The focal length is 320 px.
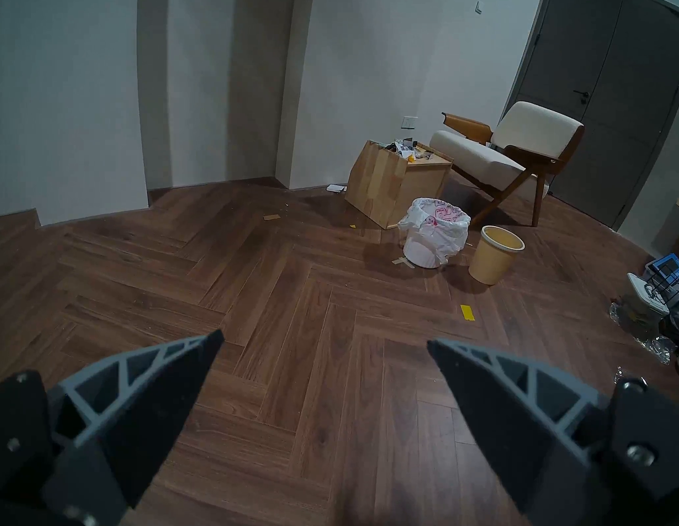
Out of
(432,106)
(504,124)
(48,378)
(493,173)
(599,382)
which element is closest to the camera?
(48,378)

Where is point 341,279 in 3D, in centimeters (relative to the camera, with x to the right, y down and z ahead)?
(0.8, 7.1, 132.2)

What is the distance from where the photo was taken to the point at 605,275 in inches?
75.21

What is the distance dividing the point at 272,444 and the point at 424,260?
1025 millimetres

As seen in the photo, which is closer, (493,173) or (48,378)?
(48,378)

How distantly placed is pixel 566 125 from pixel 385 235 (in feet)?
5.036

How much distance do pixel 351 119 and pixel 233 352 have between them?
155.1cm

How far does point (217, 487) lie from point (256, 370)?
32.1cm

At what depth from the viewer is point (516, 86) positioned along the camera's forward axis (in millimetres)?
3172

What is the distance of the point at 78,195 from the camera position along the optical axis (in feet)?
4.060

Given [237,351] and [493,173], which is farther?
[493,173]

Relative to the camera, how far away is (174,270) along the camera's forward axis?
116.3cm

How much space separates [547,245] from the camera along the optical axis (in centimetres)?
204.8

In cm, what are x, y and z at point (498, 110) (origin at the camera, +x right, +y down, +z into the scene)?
(172.6, -163.4, 327.2)

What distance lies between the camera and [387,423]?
0.868m

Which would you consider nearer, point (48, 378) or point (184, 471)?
point (184, 471)

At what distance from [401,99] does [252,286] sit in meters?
1.649

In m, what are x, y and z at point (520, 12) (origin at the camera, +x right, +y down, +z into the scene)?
(1.753, -2.379, 2.602)

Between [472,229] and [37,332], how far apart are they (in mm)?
2151

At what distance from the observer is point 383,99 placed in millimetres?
1968

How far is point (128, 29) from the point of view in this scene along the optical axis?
1.008 meters

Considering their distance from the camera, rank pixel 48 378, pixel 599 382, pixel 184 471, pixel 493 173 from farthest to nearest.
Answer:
pixel 493 173, pixel 599 382, pixel 48 378, pixel 184 471

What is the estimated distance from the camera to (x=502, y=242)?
4.982 ft
